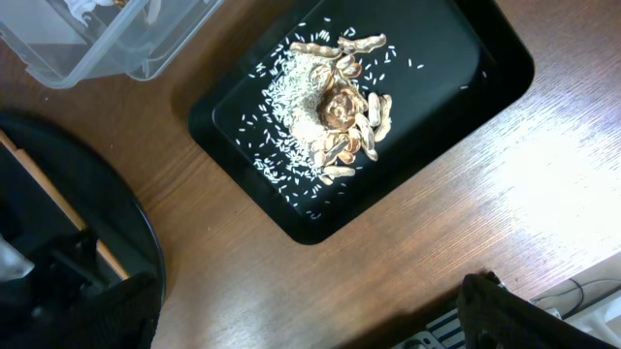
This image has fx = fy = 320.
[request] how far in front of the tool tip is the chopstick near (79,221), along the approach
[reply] I'd say 24.8 centimeters.
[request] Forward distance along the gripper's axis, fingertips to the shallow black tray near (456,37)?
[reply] 24.2 centimeters forward.
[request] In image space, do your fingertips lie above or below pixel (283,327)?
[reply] The fingertips appear above pixel (283,327) in the frame.
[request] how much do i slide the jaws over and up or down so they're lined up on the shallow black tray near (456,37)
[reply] I'd say 13.5 centimeters to the right and 6.6 centimeters up.
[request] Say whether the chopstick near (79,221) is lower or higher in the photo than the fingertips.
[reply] The chopstick near (79,221) is higher in the photo.
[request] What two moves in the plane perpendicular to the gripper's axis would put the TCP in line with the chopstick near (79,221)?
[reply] The sideways and vertical offset from the gripper's axis to the chopstick near (79,221) is 28.1 centimeters to the left and 14.0 centimeters down.
